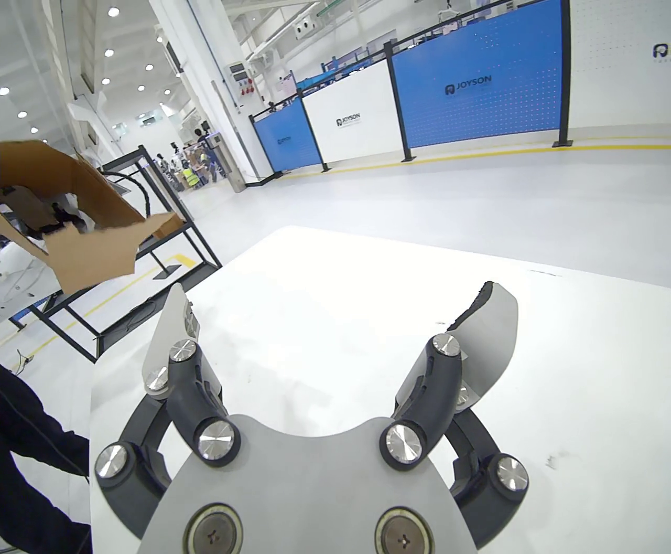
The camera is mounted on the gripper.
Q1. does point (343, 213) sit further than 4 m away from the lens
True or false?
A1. false

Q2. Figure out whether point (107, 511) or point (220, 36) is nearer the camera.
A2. It's point (107, 511).

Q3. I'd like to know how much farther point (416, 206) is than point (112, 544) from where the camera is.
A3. 1.7 m.

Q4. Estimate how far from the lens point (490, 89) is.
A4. Maybe 2.0 m.

